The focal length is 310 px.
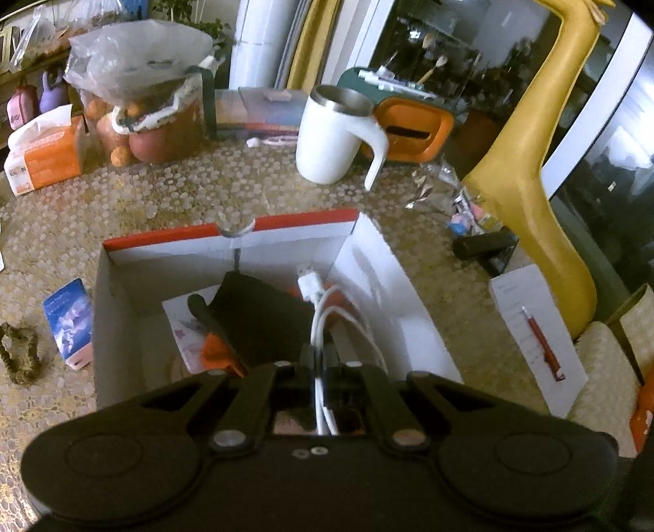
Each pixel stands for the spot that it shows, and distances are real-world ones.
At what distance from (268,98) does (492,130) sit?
101.35 inches

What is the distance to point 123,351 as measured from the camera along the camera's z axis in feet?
0.585

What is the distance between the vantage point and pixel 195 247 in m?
0.204

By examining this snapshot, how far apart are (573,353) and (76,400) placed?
26.98 inches

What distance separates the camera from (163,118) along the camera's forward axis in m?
0.314

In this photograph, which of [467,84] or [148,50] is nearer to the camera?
[148,50]

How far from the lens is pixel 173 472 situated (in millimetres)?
44

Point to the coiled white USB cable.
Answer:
(323,323)

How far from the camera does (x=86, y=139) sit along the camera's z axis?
0.324m

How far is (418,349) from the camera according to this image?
7.96 inches

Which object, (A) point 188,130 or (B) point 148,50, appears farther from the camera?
(A) point 188,130

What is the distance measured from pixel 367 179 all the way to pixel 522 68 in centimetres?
368.5

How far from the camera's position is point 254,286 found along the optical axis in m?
0.229

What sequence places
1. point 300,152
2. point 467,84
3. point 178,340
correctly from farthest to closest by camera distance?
point 467,84 > point 300,152 > point 178,340

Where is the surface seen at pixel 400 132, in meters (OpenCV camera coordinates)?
(0.133, -0.243, 0.456)

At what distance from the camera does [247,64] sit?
1.292 m

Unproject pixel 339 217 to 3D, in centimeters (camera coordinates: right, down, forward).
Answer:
(1.5, -4.9, 24.3)

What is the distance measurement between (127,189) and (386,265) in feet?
1.123
